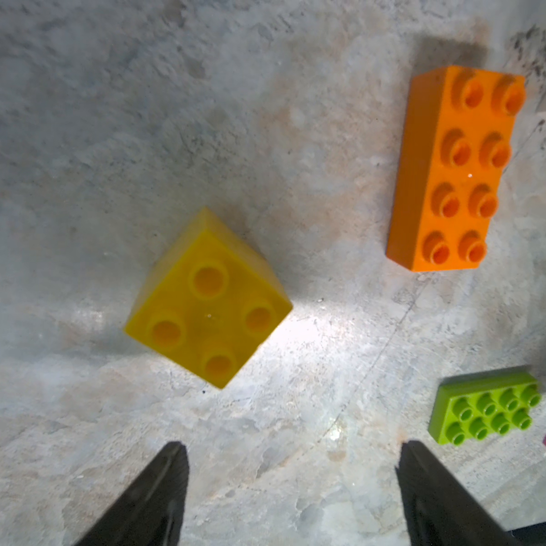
Q1. Turning the photo 90 degrees so its left edge becomes the bottom, would the lime brick at column 485, row 406 be above or below the gripper?
A1. above

Q2. Reading the photo left to right like a line of English text, do you come to the oblong orange studded plastic brick at column 463, row 103 before or after the photo's centre?
A2. after

Q3. With y measured downward from the top of the image, whose center has the lower y number, the oblong orange studded plastic brick at column 463, row 103 or the lime brick at column 485, row 406?
A3. the oblong orange studded plastic brick

Q4. With the camera held level facing north, which way from centre lies the lime brick at column 485, row 406, west or east?
A4. east

Q5. If the picture were mirrored top-to-bottom, would the oblong orange studded plastic brick at column 463, row 103 then sit nearer the top edge than the lime brick at column 485, row 406?
A5. no

